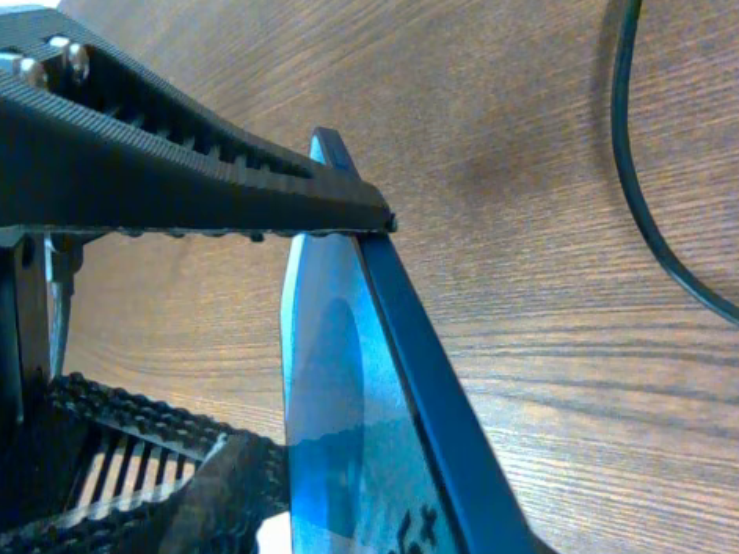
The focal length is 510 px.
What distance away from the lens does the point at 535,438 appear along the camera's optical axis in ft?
0.642

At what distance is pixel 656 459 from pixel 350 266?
13.3 centimetres

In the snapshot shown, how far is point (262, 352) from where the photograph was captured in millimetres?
313

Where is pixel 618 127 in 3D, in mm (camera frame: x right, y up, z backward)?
(81, 49, -169)

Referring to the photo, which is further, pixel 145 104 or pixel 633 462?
pixel 633 462

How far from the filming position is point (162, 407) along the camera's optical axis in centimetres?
14.5

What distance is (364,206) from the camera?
0.313ft

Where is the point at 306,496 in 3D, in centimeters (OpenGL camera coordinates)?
(-1.5, -5.3, -12.2)

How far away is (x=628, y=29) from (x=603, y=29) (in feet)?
0.034

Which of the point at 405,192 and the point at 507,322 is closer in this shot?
the point at 507,322

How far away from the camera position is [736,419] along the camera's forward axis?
0.154m

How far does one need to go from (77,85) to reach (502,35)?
6.43 inches

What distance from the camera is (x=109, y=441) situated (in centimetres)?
13.9

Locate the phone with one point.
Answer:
(369, 404)

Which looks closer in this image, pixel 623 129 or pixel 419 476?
pixel 419 476

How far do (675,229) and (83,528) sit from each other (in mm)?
182

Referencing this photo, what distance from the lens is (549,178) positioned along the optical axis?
0.189m

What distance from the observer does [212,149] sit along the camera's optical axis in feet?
0.324
